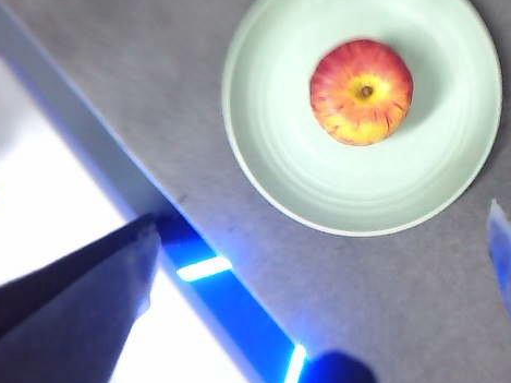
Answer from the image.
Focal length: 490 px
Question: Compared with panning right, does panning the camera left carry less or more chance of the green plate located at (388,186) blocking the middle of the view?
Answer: Less.

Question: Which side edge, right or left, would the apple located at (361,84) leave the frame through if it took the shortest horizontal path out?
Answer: Right.

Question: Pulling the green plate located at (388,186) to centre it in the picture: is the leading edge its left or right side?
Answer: Left.

